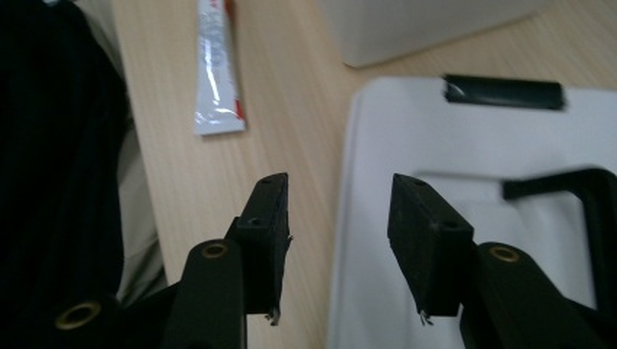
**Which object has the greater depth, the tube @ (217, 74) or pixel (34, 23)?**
Pixel (34, 23)

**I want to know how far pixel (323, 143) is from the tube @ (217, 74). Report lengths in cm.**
8.8 cm

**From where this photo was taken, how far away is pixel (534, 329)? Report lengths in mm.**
49 mm

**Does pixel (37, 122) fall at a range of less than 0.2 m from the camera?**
No

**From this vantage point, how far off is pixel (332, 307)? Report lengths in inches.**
7.2 in

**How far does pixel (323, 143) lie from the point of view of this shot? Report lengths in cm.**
21.5 cm

